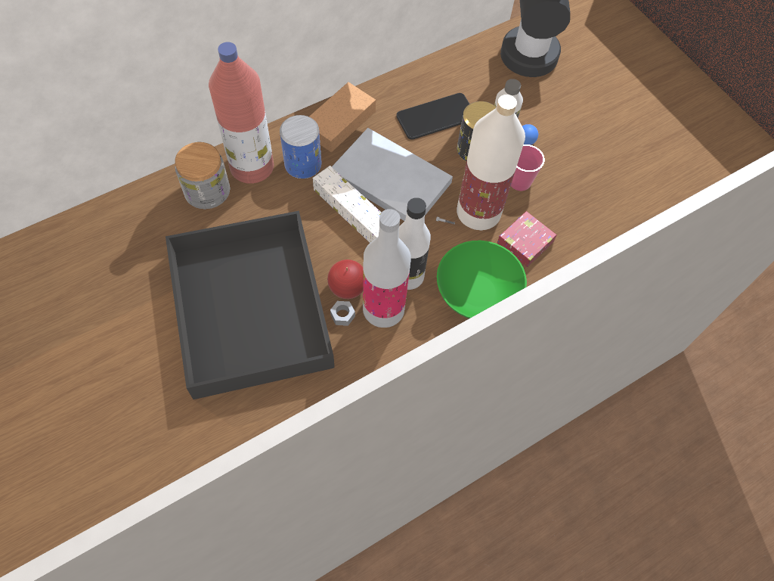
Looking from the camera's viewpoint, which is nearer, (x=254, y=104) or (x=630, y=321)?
(x=254, y=104)

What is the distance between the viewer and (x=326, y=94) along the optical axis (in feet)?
6.697

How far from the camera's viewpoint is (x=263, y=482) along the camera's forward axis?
902 mm

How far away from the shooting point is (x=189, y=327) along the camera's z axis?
4.275ft

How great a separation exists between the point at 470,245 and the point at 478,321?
48.3cm

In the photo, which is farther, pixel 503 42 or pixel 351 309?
pixel 503 42

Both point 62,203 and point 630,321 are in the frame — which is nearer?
point 630,321

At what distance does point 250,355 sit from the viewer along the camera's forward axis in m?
1.282

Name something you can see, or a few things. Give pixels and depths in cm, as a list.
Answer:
- bottle [416, 240]: 121.9 cm
- ball [530, 134]: 148.6 cm

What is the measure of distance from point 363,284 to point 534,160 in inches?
18.15

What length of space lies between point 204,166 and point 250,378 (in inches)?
15.90

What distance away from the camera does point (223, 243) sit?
4.538 ft

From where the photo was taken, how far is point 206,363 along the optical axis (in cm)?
127.3

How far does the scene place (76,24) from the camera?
1.463m

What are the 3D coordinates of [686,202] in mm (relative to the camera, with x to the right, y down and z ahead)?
(400, -118, 981)

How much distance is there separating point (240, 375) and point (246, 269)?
0.771 feet

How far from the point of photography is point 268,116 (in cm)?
198.6

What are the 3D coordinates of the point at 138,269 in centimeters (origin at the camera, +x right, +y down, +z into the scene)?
(-45.8, -3.8, 135.7)
